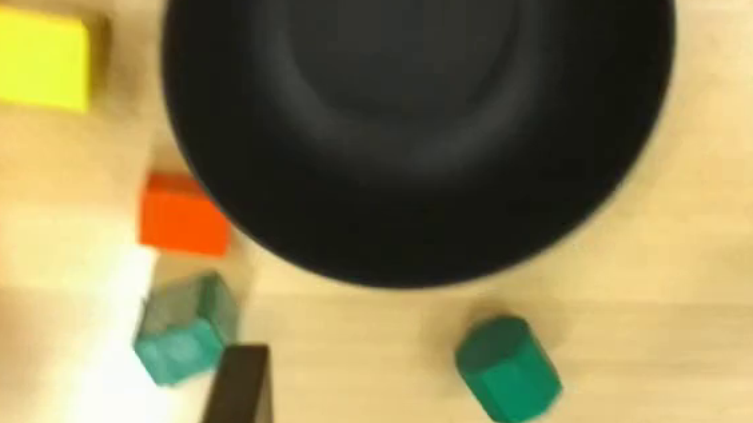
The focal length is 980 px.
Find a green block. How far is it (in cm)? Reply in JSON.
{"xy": [509, 371], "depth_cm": 43.5}
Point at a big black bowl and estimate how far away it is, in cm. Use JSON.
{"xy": [414, 8], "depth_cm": 37.1}
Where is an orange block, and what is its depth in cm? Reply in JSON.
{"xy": [183, 216], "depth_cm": 40.2}
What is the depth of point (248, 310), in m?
0.454
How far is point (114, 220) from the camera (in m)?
0.423
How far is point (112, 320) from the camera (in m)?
0.453
